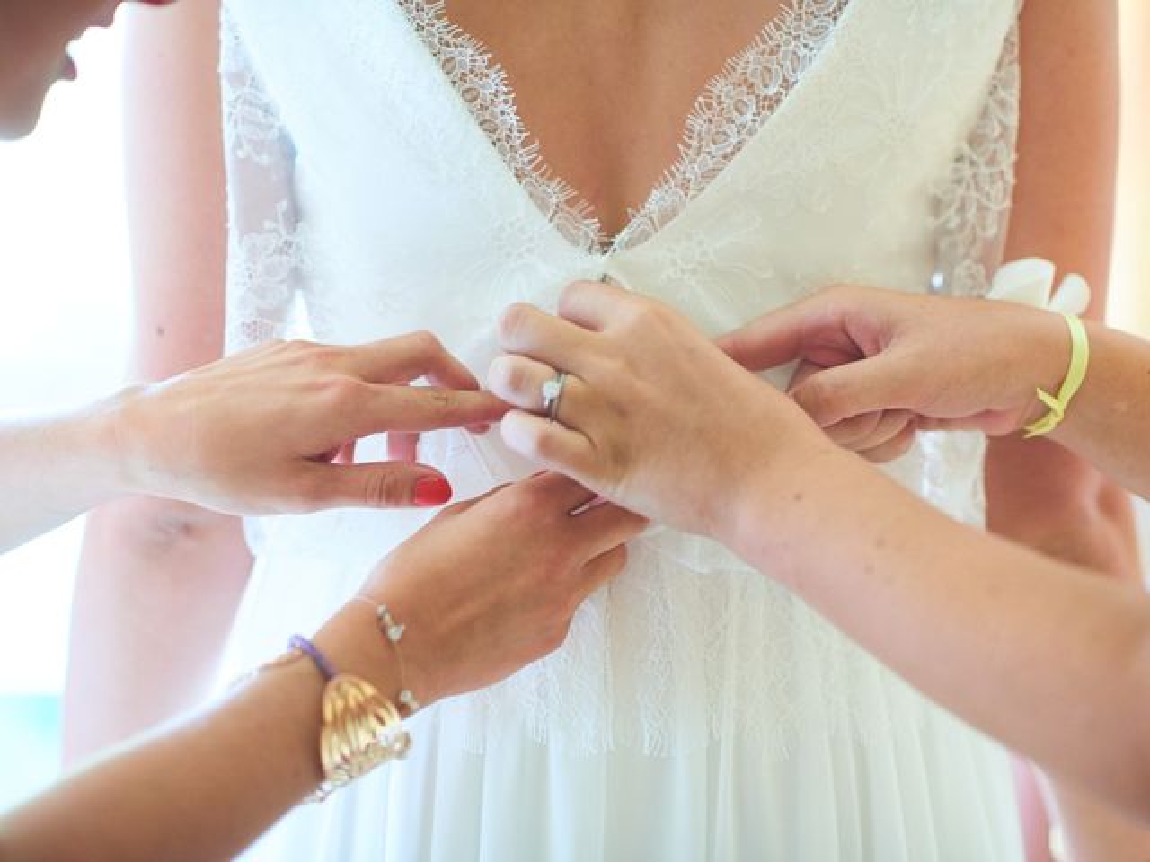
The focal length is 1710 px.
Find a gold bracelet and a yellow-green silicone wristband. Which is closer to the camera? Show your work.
Gold bracelet: at (349, 722), depth ≈ 65.4 cm
Yellow-green silicone wristband: at (1068, 383), depth ≈ 75.3 cm
Depths: 65.4 < 75.3
Closer: gold bracelet
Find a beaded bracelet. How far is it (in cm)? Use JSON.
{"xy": [394, 640], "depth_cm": 69.1}
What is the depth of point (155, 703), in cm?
88.5
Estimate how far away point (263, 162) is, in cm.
78.7
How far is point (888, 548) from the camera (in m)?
0.611
